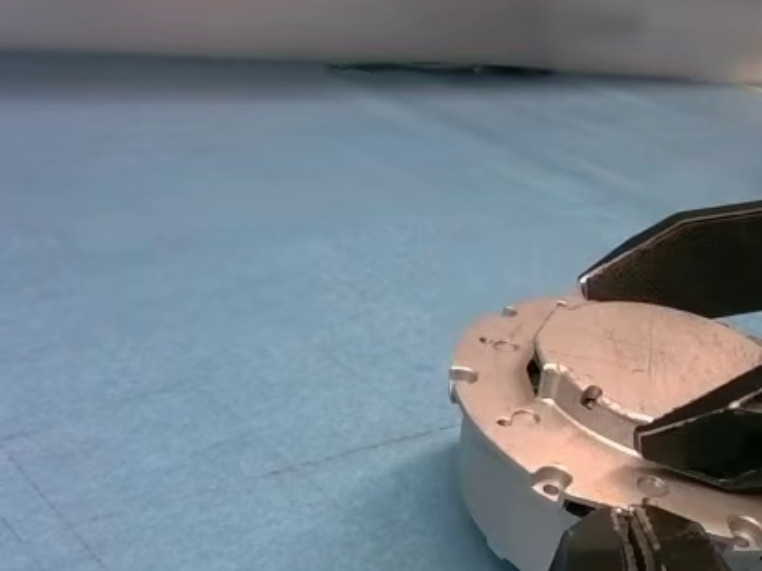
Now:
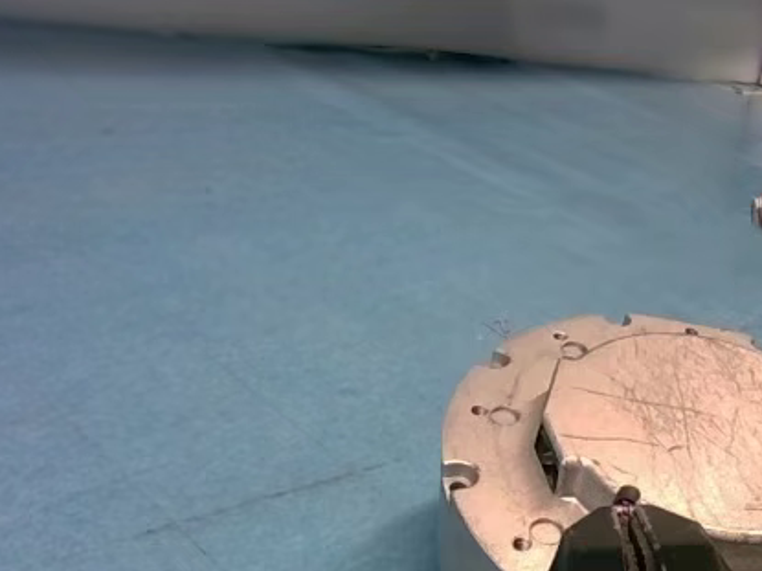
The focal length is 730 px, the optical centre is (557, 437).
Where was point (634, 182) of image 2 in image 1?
[670, 183]
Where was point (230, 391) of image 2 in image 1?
[326, 367]
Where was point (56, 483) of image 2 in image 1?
[198, 436]
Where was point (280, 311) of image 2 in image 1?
[360, 301]
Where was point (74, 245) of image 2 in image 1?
[186, 249]
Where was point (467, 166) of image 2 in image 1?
[515, 172]
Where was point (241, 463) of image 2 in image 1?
[340, 423]
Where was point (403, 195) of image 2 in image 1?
[459, 200]
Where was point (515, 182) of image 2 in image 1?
[559, 186]
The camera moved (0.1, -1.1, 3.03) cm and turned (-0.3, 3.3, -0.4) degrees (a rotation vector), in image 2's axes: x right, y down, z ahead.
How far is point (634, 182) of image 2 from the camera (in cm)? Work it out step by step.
Same point in image 1: (670, 183)
Lens distortion: small
With the camera's turn undone = (670, 183) rotated by (0.3, -3.3, 0.4) degrees = (629, 181)
Disparity in x = 629 - 634 = -5 px, too small to triangulate
Depth ≈ 42.2 cm
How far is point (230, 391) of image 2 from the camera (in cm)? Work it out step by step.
Same point in image 1: (326, 367)
Lens distortion: small
With the camera's turn undone = (326, 367) rotated by (0.3, -3.3, 0.4) degrees = (279, 360)
Disparity in x = 279 - 230 = 49 px
Pixels from centre = 279 - 557 = -278 px
Depth = (focal length · move right - pixels from centre · move ahead) / disparity = (730 · 0.1 - (-278) · 3.03) / 49 = (73 - (-842.34)) / 49 = 915.34 / 49 = 18.7 cm
